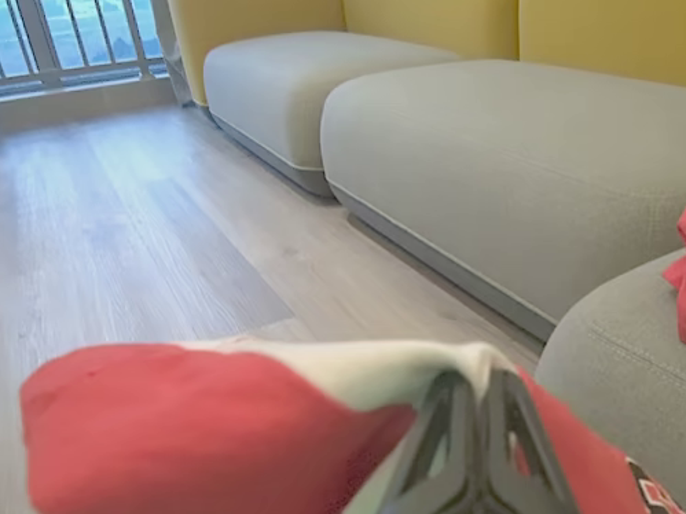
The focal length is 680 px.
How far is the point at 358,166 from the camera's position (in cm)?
157.5

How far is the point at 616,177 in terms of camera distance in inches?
33.31

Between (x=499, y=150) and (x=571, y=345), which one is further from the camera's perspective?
(x=499, y=150)

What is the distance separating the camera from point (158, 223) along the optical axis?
2.004 meters

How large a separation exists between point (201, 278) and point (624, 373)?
1.244 metres

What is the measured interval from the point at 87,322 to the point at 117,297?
0.354ft

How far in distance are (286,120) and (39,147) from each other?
5.048ft

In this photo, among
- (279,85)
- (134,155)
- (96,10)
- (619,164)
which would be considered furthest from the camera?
(96,10)

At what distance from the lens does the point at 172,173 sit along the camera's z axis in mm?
2444

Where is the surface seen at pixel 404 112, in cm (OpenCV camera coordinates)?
(12.5, -29.1, 137.6)

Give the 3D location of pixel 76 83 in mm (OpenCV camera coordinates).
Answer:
(-1268, -841, 3685)

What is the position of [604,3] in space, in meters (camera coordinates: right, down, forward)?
(0.606, -0.603, 1.529)

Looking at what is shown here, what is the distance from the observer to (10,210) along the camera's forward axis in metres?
2.299

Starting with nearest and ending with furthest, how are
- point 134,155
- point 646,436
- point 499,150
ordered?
point 646,436, point 499,150, point 134,155

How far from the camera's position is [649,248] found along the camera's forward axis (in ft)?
2.591

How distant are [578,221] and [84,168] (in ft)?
7.186

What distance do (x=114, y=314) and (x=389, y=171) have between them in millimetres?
637

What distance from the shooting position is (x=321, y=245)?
1.692 metres

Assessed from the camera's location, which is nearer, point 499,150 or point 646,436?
point 646,436

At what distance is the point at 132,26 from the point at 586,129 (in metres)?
3.164

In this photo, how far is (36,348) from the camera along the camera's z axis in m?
1.417

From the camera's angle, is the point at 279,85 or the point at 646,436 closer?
the point at 646,436

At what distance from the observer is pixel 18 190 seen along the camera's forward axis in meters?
2.499
